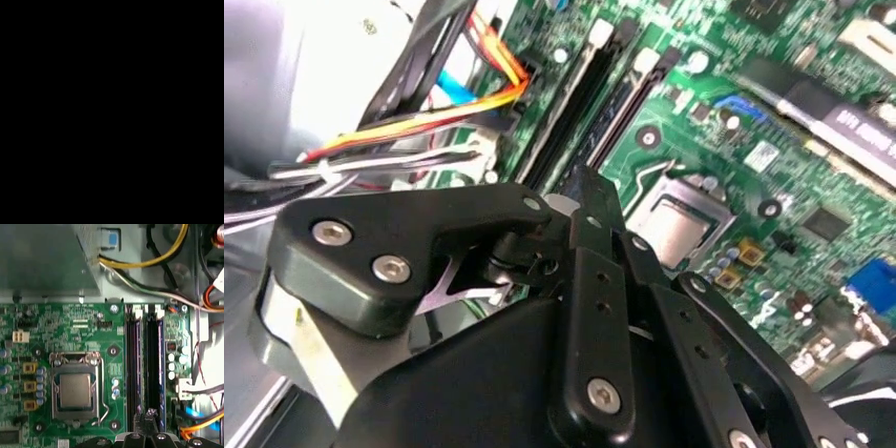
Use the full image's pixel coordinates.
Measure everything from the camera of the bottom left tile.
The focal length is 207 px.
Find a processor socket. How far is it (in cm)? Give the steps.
Location: (75, 391)
Edges: (75, 373), (76, 408)
Size in the image = sqrt((76 - 75)^2 + (408 - 373)^2) = 35 px
True size ≈ 3.4 cm
Depth = focal length * true size / size in the image = 207 * 3.4 / 35 = 20.1 cm
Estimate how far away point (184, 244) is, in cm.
22.7
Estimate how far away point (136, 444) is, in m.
0.095
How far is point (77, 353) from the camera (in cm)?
20.7
